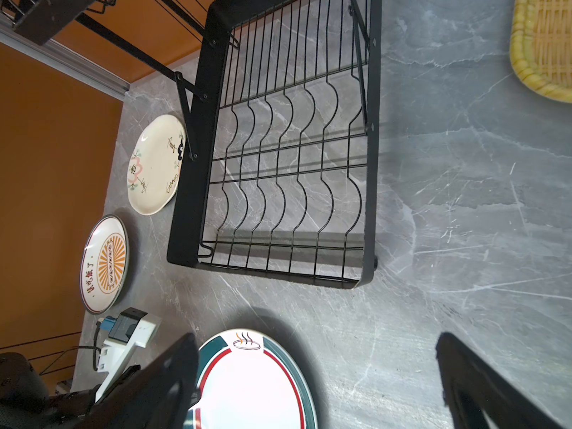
Decreasing the gripper's distance from the white printed plate seen at (252, 385) requires a lateral move to the left.
Sliding the black dish rack seen at (276, 201) over to the white printed plate seen at (252, 385) would move it in the image in this vertical direction: down.
From the black dish rack seen at (276, 201), the jaws are off to the right as seen in the photo.
